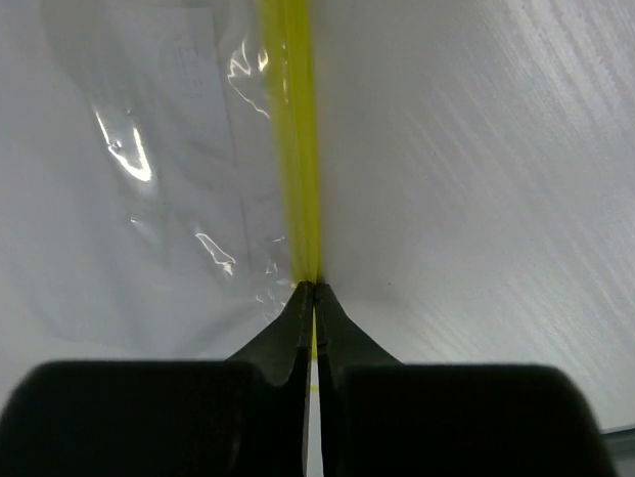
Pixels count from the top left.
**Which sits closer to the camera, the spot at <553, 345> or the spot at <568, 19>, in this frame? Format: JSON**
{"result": "spot at <568, 19>"}

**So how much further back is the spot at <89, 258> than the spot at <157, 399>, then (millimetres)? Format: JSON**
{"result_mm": 135}

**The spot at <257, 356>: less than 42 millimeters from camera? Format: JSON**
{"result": false}

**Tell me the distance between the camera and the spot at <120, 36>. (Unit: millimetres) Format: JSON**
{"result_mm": 109}

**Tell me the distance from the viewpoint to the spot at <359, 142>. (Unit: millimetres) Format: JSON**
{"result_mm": 114}

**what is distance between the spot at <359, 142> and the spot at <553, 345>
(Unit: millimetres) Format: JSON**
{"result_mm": 104}

